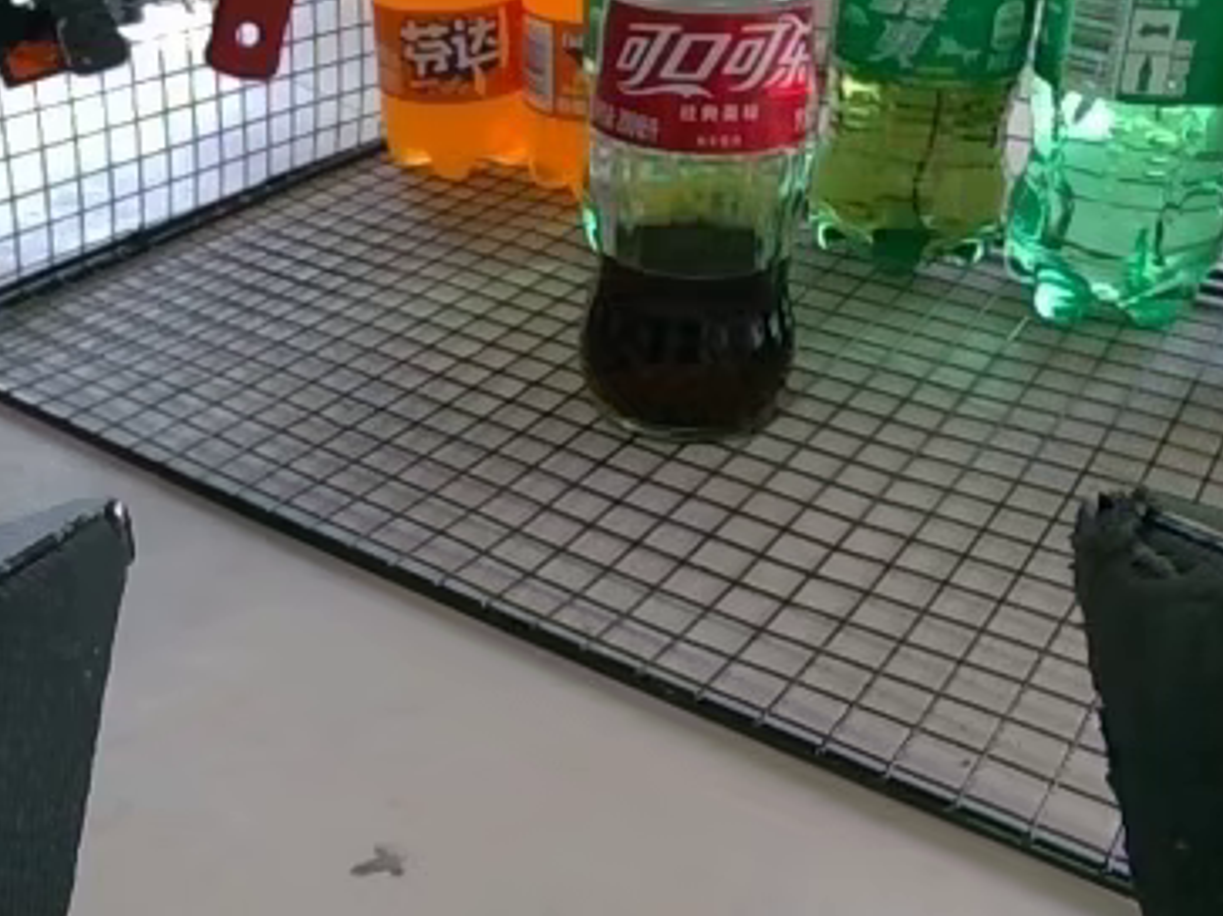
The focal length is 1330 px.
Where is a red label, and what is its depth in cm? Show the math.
Pixel: (695, 82)
Opposite edges: (597, 79), (809, 75)
Size in pixels = √((809 − 597)² + (79 − 75)²) = 212 px
Real size ≈ 4.8 cm
Depth = focal length × real size ÷ size in pixels = 1330 × 4.8 ÷ 212 = 30.1 cm
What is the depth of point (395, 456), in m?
0.338
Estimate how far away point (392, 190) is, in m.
0.494
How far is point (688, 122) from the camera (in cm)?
30.4
